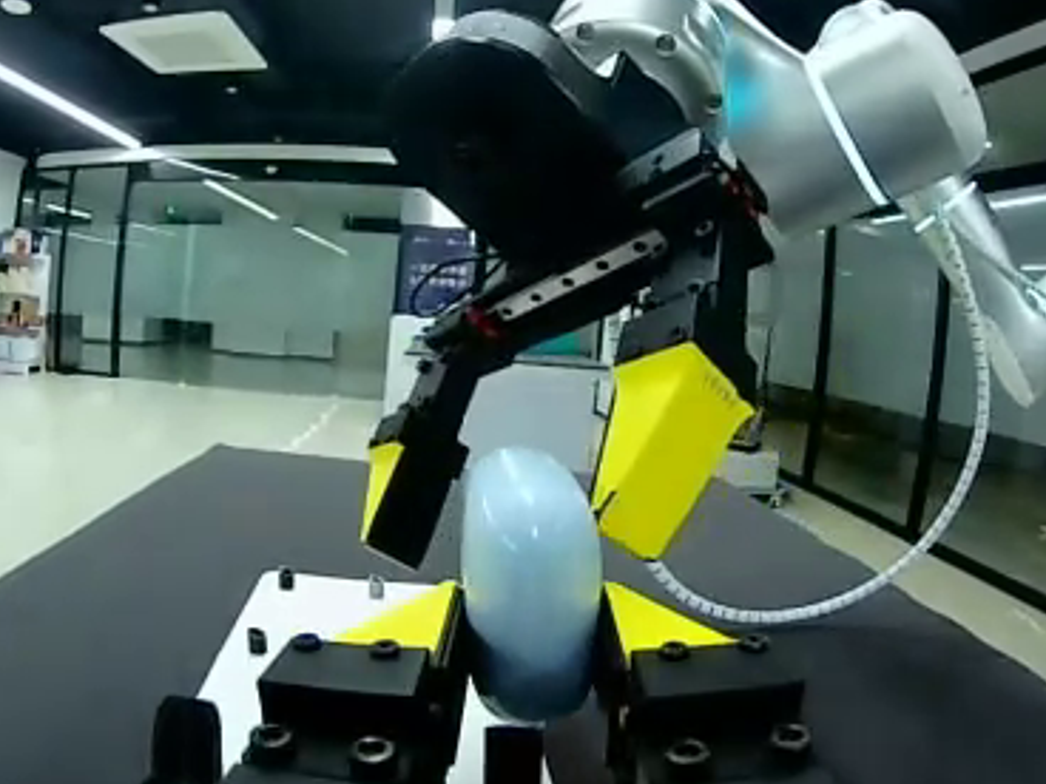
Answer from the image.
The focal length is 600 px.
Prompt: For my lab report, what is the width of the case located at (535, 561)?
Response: About 2.6 centimeters

